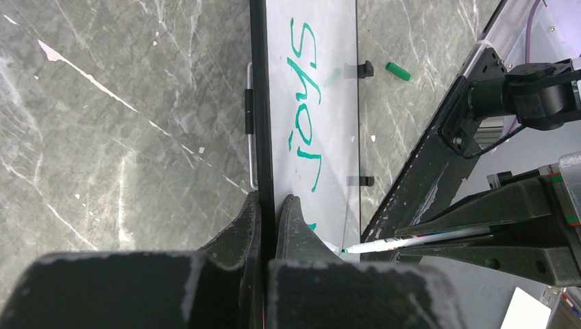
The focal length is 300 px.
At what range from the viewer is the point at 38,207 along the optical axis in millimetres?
276

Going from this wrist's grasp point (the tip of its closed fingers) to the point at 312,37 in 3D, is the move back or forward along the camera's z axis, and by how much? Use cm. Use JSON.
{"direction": "forward", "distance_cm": 4.1}

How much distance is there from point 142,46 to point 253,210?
0.892 ft

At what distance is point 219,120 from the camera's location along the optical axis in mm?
341

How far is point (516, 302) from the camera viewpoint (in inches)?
23.97

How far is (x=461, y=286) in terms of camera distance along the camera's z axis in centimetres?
53.3

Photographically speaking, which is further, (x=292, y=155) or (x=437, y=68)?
(x=437, y=68)

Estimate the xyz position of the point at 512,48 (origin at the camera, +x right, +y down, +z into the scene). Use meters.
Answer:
(0.425, -0.226, 0.559)

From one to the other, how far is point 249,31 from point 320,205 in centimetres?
24.7

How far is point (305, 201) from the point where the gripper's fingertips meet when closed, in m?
0.025

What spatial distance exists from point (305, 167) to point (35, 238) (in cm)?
28.0

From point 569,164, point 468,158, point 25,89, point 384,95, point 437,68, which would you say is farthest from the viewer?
point 468,158

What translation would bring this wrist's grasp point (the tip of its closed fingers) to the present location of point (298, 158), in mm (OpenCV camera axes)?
(11, -22, 8)

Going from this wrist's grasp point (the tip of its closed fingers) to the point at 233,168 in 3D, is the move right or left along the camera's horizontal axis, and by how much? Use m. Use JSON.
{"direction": "left", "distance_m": 0.061}

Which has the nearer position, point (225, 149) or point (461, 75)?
point (225, 149)

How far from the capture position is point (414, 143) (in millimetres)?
468

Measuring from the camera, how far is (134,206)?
1.014 feet

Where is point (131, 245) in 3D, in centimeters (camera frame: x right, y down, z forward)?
(-16.7, 8.4, 31.0)

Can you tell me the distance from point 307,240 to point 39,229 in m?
0.309

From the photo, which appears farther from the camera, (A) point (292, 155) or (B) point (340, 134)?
(B) point (340, 134)

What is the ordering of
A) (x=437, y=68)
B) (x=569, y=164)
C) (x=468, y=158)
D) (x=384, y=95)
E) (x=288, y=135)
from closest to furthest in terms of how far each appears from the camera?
(x=288, y=135), (x=569, y=164), (x=384, y=95), (x=437, y=68), (x=468, y=158)

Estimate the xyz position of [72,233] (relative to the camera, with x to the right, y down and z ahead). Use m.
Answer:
(-0.214, 0.066, 0.288)

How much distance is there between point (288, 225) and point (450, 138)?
0.474m

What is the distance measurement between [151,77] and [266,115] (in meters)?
0.241

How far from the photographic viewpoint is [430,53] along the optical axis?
474 millimetres

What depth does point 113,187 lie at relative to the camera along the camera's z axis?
30.0 centimetres

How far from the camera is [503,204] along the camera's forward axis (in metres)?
0.188
